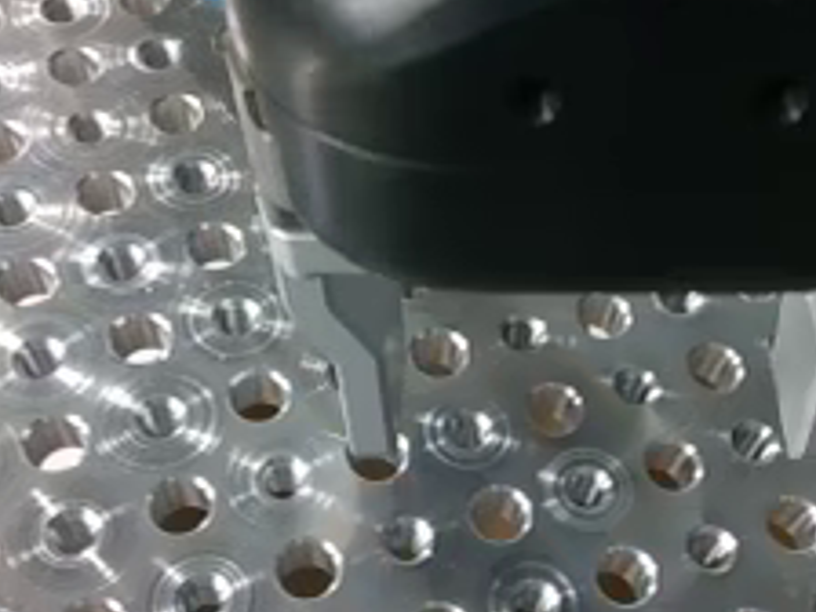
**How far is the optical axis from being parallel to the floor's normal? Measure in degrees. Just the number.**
33

